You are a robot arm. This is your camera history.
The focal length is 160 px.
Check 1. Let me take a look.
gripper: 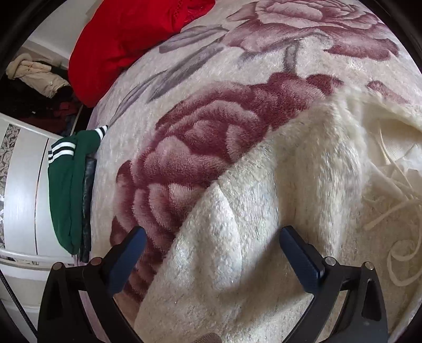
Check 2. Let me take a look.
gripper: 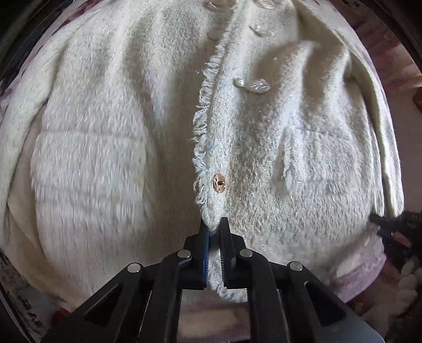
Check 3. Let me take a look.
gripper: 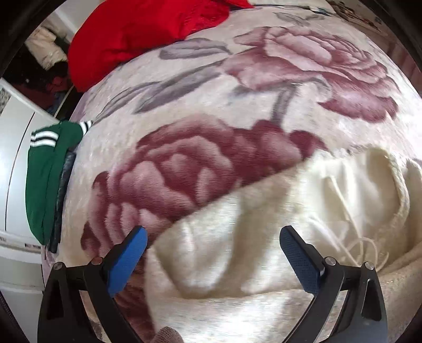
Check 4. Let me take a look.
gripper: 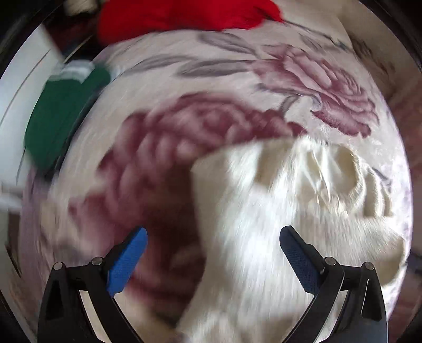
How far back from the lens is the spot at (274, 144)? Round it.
10 inches
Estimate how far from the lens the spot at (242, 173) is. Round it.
8 inches
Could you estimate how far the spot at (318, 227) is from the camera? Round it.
7 inches
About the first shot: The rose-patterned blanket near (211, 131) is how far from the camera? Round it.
7 inches
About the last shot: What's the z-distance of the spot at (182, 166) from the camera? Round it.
10 inches
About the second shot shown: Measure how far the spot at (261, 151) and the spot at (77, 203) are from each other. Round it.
5 inches
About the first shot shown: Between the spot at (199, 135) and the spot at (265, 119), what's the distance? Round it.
3 inches
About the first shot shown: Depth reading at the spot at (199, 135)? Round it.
7 inches
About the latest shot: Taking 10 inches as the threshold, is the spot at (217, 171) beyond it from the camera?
No
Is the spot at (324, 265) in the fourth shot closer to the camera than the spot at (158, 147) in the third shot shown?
Yes
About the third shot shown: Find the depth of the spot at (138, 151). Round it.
9 inches
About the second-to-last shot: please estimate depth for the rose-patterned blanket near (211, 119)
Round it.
9 inches
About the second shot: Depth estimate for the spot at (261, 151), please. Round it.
4 inches
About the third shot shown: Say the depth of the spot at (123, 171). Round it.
9 inches
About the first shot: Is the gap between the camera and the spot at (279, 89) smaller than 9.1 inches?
Yes
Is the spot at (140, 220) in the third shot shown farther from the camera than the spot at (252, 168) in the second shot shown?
Yes
